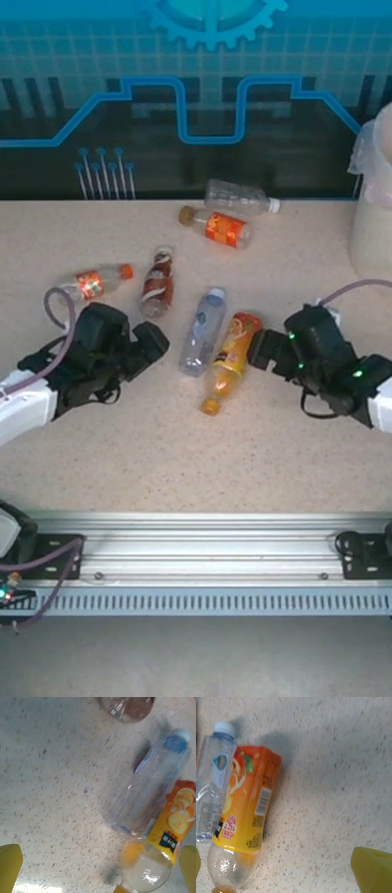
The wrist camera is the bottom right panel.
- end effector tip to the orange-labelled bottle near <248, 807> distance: 96 millimeters.
